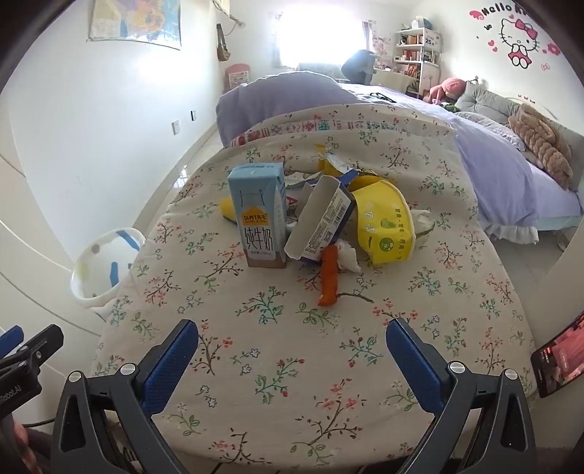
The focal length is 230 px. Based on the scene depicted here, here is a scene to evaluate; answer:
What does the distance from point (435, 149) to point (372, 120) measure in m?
0.153

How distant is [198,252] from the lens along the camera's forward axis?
292mm

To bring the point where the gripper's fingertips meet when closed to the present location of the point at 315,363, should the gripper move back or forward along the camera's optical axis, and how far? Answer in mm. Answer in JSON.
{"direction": "forward", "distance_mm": 62}

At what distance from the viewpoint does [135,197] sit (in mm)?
783

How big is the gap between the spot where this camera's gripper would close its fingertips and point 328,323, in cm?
10.2

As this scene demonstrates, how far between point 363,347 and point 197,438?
180mm

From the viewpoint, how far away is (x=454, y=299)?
22.7 centimetres

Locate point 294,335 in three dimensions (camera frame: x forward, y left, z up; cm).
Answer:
(21.1, -0.1, -7.7)

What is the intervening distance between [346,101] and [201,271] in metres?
0.359

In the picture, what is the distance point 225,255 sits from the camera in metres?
0.286

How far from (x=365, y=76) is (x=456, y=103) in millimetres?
992

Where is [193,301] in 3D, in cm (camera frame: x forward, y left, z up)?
(23.8, 11.6, -5.2)

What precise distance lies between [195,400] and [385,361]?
18.4cm

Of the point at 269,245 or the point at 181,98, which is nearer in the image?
the point at 269,245

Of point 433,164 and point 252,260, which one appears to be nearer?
point 252,260

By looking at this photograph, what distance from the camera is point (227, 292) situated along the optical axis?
0.810 feet

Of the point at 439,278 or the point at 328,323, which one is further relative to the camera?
the point at 439,278

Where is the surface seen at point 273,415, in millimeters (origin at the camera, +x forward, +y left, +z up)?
(157, 17, -136)

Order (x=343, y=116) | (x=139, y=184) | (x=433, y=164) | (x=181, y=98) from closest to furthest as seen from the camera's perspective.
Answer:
(x=343, y=116) → (x=433, y=164) → (x=139, y=184) → (x=181, y=98)

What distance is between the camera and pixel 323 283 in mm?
234

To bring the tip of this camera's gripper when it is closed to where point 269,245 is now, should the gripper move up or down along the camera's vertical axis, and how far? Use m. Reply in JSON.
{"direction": "up", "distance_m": 0.048}

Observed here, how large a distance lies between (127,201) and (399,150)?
959mm

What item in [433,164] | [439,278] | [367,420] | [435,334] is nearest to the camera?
[367,420]

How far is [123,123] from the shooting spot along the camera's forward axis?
611 mm

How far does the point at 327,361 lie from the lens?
19.1 centimetres

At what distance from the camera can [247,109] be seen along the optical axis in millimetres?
341

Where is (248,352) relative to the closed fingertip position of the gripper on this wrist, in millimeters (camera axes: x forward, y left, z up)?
(70, 45, -56)
